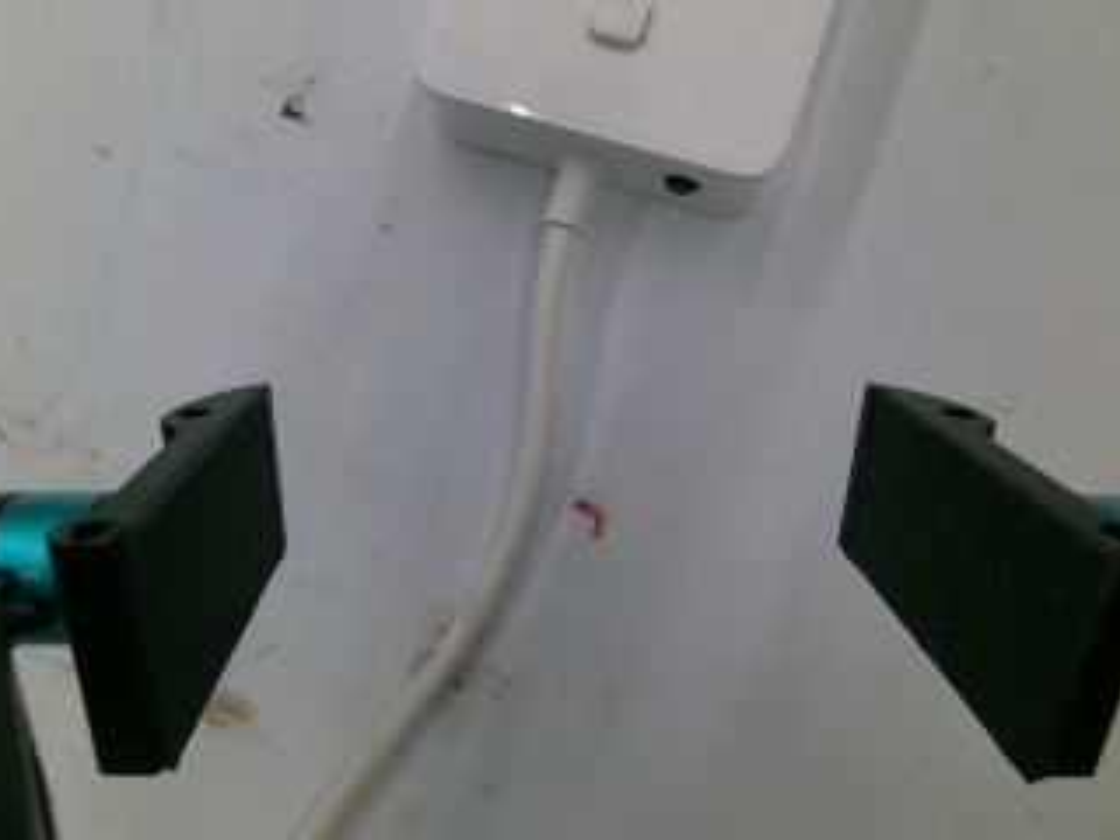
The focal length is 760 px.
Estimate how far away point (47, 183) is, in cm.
21.8
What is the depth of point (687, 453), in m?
0.192
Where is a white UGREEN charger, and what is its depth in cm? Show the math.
Location: (652, 85)
Edges: (435, 106), (799, 106)
Size in the image = 799 - 435 = 364 px
Physical size: about 8.2 cm
Depth = focal length * physical size / size in the image = 760 * 8.2 / 364 = 17.1 cm
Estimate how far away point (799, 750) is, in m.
0.186
